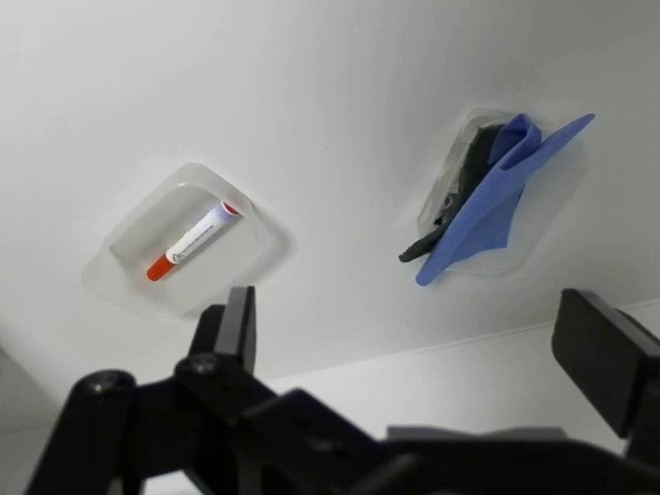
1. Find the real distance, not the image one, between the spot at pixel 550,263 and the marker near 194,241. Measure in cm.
39.5cm.
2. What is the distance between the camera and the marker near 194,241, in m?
0.575m.
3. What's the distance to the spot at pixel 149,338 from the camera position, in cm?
66.2cm.
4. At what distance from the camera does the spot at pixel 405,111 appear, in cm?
51.3cm.
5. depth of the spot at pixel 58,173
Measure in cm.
50.3cm.
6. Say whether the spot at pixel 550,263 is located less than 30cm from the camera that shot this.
No.
